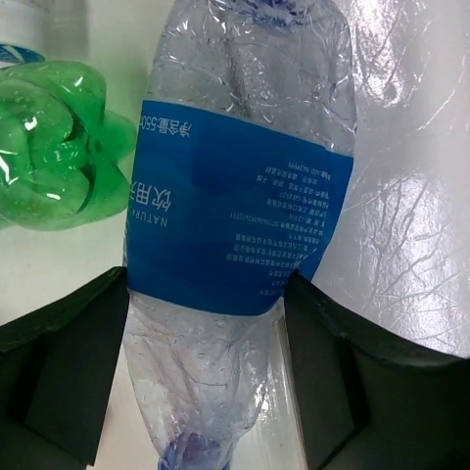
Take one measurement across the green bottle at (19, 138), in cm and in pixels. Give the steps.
Physical size ≈ 5.4 cm
Opposite edges: (15, 66), (24, 226)
Size in pixels = √((24 − 15)² + (226 − 66)²) = 160 px
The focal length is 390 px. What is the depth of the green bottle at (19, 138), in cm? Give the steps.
Depth = focal length × physical size / size in pixels = 390 × 5.4 / 160 = 13.2 cm
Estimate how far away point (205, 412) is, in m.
0.144
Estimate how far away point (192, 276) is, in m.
0.124
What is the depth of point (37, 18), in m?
0.146
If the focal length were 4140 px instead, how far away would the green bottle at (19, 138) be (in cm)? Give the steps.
Depth = focal length × physical size / size in pixels = 4140 × 5.4 / 160 = 139.7 cm
